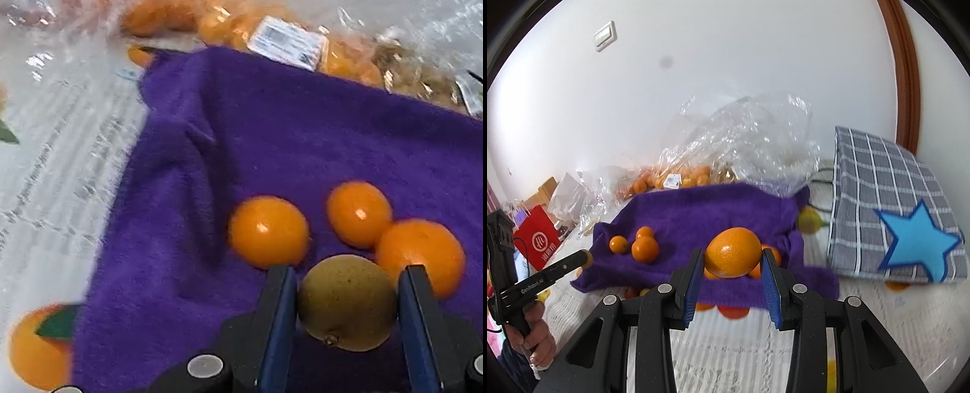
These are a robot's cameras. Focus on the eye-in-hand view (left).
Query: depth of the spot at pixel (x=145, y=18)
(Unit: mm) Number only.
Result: 356
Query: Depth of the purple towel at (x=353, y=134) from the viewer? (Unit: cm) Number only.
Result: 32.1
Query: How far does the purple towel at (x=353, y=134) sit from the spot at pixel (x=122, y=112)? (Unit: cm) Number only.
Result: 16.0
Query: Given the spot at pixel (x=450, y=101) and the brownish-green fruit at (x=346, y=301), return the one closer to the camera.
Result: brownish-green fruit at (x=346, y=301)
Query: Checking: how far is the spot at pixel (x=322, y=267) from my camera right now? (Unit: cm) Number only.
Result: 11.9
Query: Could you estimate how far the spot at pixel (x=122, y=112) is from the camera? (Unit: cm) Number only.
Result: 28.1
